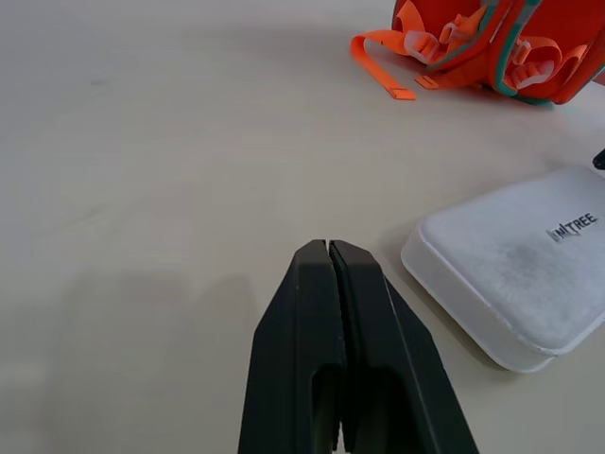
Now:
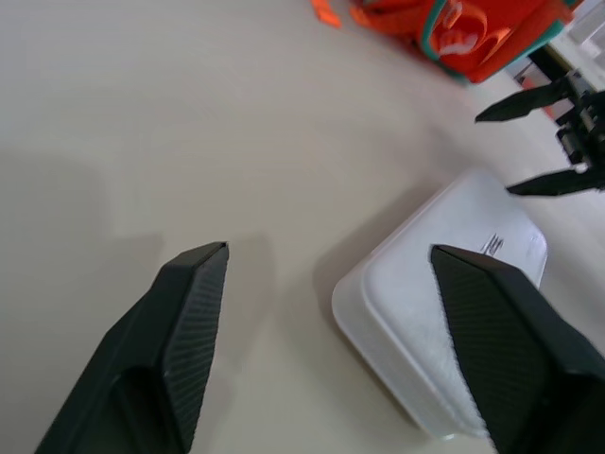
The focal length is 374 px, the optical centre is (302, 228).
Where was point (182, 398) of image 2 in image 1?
on the gripper
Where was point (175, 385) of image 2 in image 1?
on the gripper
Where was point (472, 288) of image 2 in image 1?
on the gripper
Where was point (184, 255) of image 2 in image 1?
on the gripper
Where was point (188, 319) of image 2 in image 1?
on the gripper
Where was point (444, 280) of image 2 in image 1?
on the gripper
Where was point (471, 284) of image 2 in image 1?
on the gripper
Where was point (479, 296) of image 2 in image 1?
on the gripper
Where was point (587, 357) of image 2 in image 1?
on the gripper
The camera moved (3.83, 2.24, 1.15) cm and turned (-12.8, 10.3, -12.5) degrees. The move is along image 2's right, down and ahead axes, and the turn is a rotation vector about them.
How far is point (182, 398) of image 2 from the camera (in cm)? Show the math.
Same point in image 1: it moves with the camera, so can't triangulate
Estimated depth: about 6.5 cm
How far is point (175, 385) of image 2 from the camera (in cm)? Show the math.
Same point in image 1: it moves with the camera, so can't triangulate
Estimated depth: about 6.2 cm
